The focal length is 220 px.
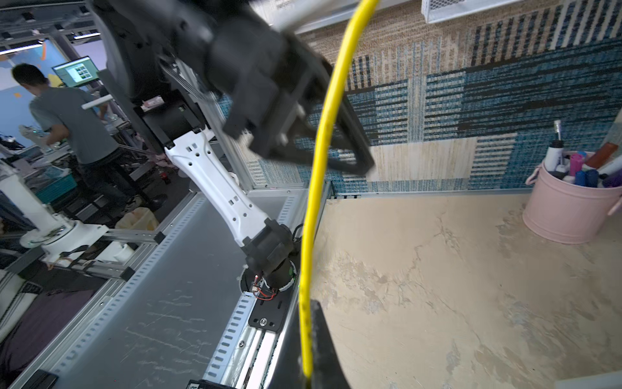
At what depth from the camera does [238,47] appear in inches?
5.53

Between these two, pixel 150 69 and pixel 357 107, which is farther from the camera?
pixel 357 107

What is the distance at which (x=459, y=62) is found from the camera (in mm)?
423

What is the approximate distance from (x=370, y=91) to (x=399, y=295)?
0.40m

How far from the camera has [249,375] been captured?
362 mm

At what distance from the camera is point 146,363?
16.62 inches

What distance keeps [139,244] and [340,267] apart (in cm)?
67.4

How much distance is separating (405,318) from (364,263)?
0.383 feet

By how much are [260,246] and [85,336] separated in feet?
1.68

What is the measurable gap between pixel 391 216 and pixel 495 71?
1.082 ft

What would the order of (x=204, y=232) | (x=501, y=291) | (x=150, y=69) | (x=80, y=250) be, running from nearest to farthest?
(x=150, y=69) < (x=501, y=291) < (x=204, y=232) < (x=80, y=250)

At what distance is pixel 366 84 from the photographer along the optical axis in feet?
1.62

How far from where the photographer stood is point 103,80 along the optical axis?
276 mm

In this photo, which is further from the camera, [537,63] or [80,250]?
[80,250]

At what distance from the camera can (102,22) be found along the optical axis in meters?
0.17

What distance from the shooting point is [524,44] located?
383 millimetres

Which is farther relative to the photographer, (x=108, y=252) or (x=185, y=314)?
(x=108, y=252)

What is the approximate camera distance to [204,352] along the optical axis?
40.7cm

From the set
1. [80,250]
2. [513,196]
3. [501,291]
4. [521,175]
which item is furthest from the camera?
[80,250]

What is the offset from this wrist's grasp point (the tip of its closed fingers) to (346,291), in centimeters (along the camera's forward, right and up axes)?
(32.5, 7.4, -12.9)

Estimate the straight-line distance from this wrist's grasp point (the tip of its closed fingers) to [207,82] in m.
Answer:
0.15

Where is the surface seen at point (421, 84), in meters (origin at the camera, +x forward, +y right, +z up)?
(0.463, 0.241, 0.213)

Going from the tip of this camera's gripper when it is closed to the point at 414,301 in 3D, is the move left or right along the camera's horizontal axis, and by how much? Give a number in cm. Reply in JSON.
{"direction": "right", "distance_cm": 18.3}

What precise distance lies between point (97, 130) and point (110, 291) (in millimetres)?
2485

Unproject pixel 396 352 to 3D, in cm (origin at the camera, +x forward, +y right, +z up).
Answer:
(33.0, 13.3, -22.7)

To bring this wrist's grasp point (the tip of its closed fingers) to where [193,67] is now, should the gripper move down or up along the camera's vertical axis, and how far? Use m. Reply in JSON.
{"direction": "up", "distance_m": 0.131}

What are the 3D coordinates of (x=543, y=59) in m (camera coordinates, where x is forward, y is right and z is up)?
(0.388, 0.418, 0.219)
